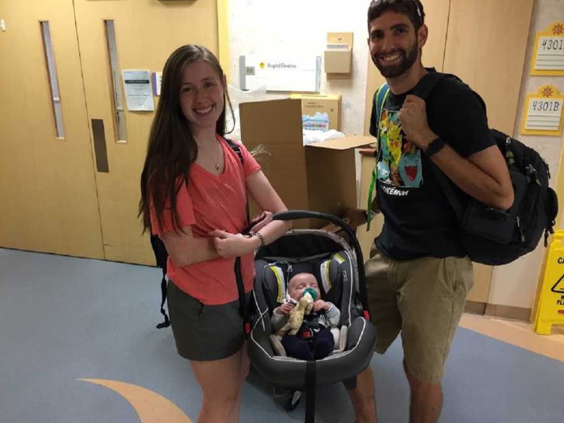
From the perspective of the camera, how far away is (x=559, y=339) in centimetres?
251

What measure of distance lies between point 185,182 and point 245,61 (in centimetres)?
202

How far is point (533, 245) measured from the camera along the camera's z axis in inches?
48.3

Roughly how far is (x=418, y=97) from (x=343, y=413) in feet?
4.62

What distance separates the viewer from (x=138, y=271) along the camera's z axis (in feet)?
11.0

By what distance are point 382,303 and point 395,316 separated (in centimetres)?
7

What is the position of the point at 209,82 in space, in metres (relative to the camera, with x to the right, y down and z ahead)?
(-0.19, -0.35, 1.11)

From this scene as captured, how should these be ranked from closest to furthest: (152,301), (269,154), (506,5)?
(269,154), (506,5), (152,301)

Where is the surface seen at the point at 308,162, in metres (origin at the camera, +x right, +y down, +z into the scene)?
(0.11, -0.21, 1.78)

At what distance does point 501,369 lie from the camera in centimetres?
221

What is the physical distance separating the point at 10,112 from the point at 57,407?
2.57 metres

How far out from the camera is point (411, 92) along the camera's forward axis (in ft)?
4.16

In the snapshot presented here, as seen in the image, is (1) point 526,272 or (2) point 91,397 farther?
(1) point 526,272

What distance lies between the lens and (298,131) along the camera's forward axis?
172 centimetres

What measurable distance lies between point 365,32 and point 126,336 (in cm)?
237

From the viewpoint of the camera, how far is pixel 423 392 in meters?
1.40

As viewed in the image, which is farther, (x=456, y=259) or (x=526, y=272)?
(x=526, y=272)

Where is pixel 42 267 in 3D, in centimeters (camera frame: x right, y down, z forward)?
(-197, 46, 339)

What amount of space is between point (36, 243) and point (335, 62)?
301 cm

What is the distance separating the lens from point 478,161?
113 cm

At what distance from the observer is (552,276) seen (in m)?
2.51

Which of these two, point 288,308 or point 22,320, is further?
point 22,320

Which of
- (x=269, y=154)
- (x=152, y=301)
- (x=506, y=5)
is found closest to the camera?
(x=269, y=154)
